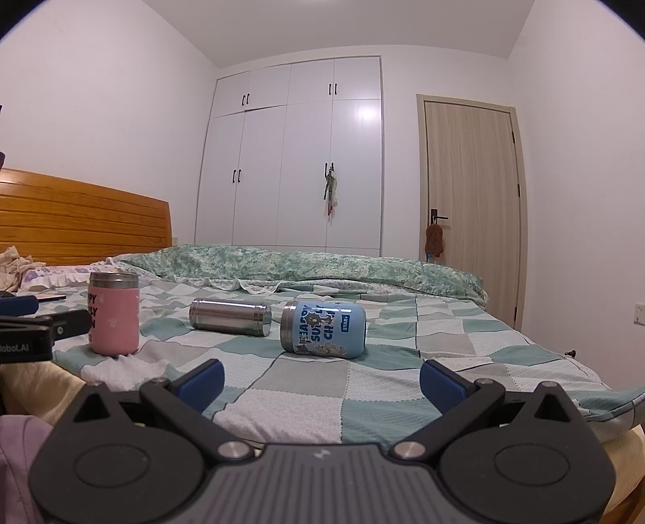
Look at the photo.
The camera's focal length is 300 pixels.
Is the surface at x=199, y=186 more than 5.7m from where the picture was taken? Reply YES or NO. NO
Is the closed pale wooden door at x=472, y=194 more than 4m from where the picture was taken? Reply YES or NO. NO
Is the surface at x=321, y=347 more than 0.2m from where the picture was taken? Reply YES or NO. YES
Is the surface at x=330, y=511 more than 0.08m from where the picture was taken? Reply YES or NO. NO
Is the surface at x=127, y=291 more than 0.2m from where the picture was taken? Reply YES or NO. YES
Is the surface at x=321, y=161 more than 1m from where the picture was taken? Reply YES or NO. YES
